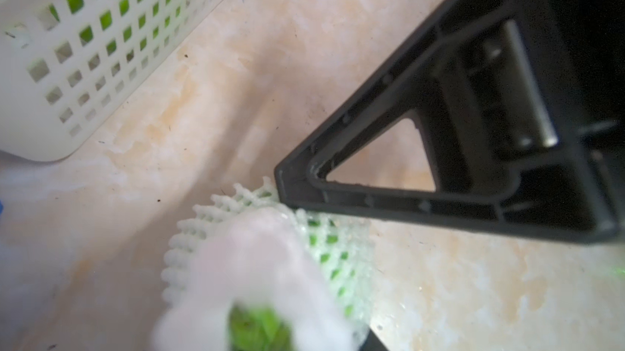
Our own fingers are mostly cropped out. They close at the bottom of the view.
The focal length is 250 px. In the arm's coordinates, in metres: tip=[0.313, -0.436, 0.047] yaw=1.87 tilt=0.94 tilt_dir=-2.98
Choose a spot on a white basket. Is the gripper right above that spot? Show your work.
White basket: pixel (23, 77)
Where the gripper would land: (265, 334)
Error right in the image ≈ -0.091 m
Error up in the image ≈ 0.073 m
Image right, in the arm's axes = (cos(yaw), sin(yaw)) = (cos(1.87), sin(1.87)) = (-0.295, 0.956)
Image up, in the arm's axes = (-sin(yaw), cos(yaw)) = (-0.956, -0.295)
Move = error right × image right + error up × image up = -0.091 × (-0.295, 0.956) + 0.073 × (-0.956, -0.295) = (-0.043, -0.109) m
Target = tip + move = (0.313, -0.436) + (-0.043, -0.109) = (0.270, -0.545) m
Distance to move = √((-0.043)² + (-0.109)²) = 0.117 m
Lined up (within 0.02 m)? 0.117 ≥ 0.02, so no
